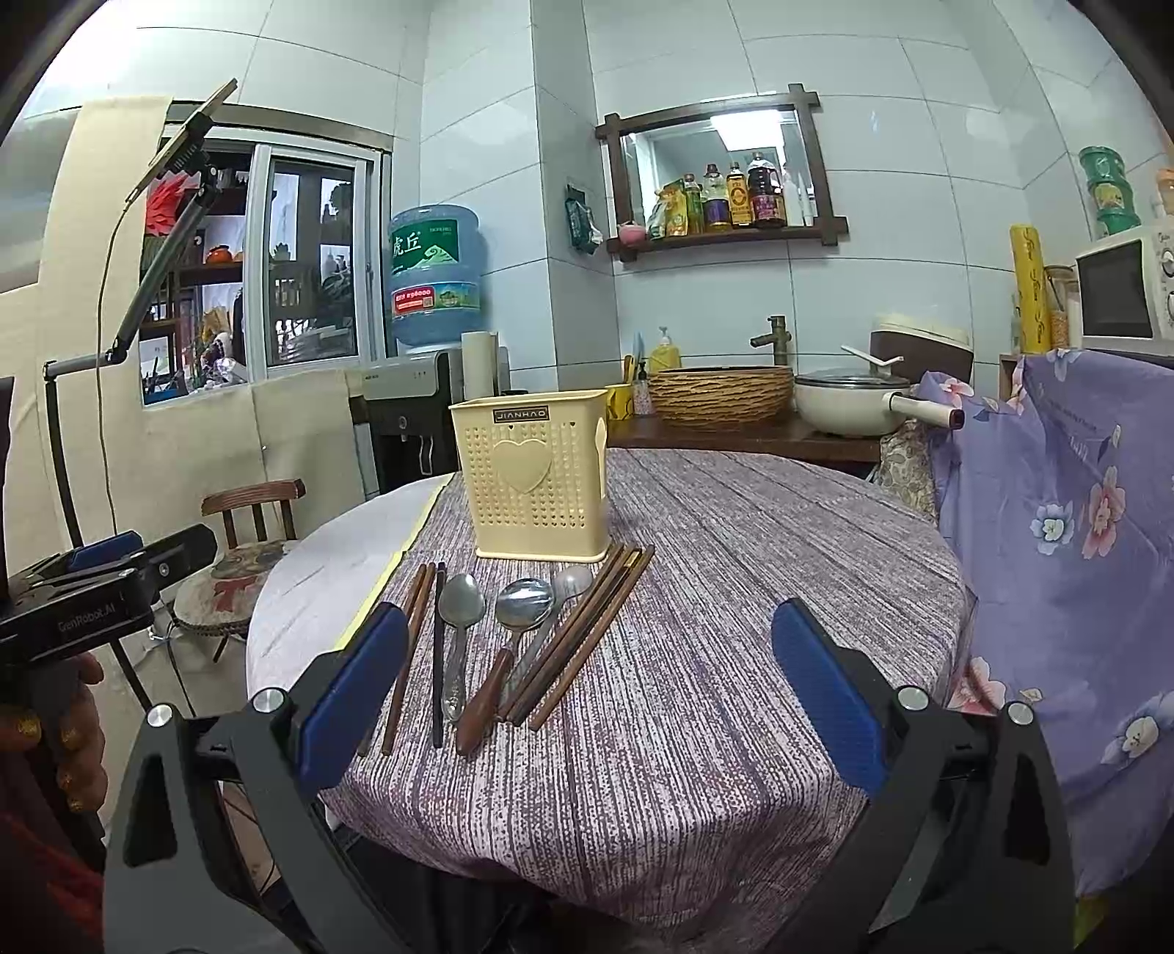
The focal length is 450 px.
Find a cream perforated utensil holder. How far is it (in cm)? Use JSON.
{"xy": [532, 452], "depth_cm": 40.1}
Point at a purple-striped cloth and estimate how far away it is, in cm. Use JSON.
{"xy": [679, 796], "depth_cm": 16.2}
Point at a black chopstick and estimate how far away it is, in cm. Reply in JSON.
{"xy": [438, 641], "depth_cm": 30.0}
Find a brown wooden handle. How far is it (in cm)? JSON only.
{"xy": [475, 720], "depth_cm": 21.3}
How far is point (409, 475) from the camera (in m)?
1.187
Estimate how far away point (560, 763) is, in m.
0.189
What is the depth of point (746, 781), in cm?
16.4
